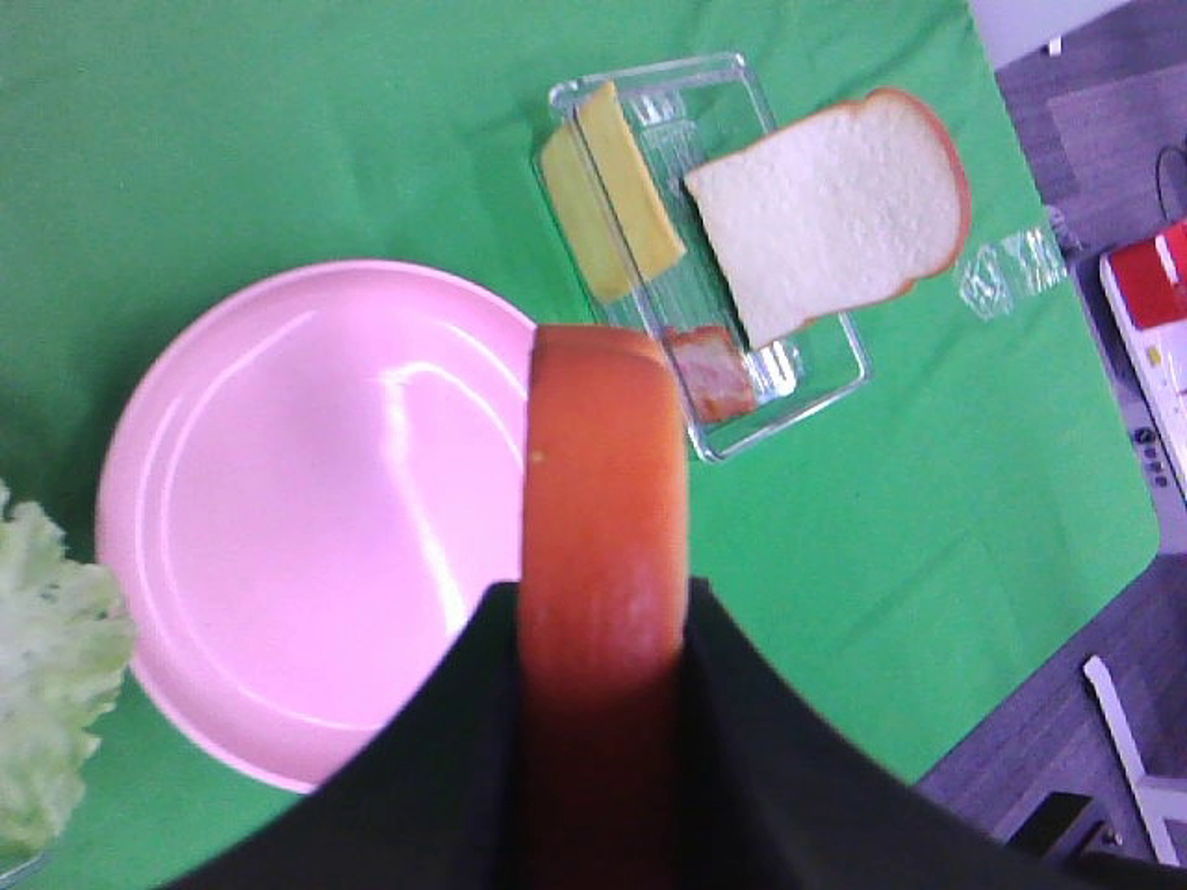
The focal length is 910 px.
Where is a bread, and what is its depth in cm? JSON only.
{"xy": [842, 208], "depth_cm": 46.8}
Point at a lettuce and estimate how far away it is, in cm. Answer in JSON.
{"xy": [63, 616], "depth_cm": 25.9}
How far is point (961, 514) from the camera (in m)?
0.601
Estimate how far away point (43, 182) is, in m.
0.345
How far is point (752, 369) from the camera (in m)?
0.520
